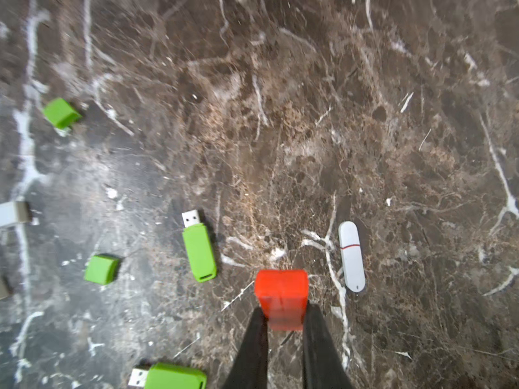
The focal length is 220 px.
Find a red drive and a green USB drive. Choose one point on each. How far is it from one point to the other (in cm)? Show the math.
Red drive: pixel (282, 287), depth ≈ 7.0 cm
Green USB drive: pixel (197, 243), depth ≈ 18.1 cm
Difference across the image ≈ 7.3 cm
Depth difference = 18.1 − 7.0 = 11.1 cm
Distance = √(difference across the image² + depth difference²) = √(7.3² + 11.1²) = 13.3 cm
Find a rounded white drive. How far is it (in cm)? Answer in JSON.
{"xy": [349, 234], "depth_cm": 20.3}
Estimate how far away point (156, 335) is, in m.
0.177
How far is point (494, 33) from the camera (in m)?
0.263
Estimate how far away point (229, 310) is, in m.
0.188
